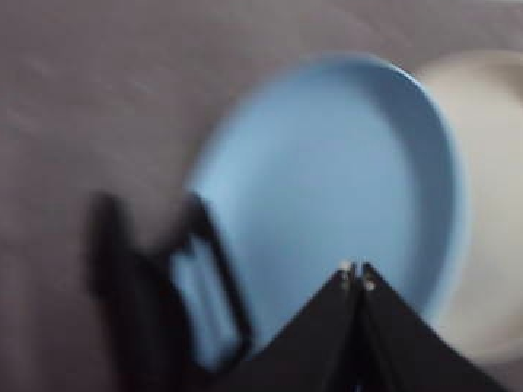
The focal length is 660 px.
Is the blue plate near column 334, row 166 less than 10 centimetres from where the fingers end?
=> No.
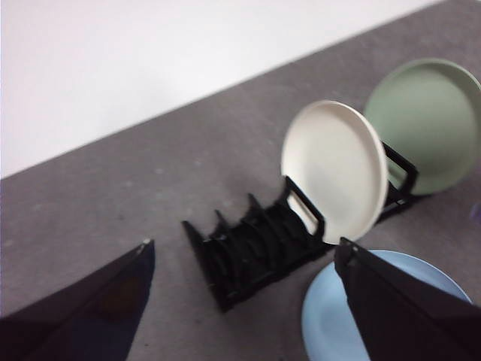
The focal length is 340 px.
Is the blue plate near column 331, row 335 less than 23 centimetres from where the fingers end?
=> No.
